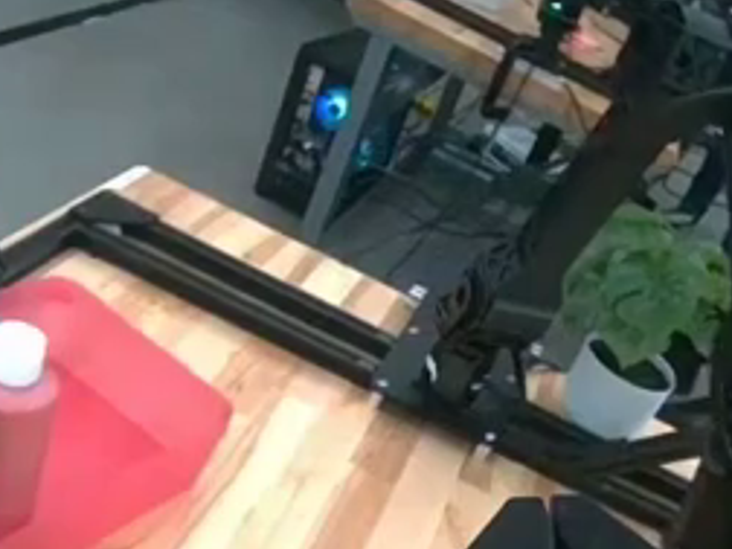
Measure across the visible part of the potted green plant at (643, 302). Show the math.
Actual size ~ 20.6 cm
Opposite edges: (566, 399), (697, 236)
Size in pixels = sqrt((697 - 566)**2 + (399 - 236)**2) = 209 px
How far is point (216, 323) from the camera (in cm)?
86.2
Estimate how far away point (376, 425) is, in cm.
84.0
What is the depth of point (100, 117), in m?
3.085
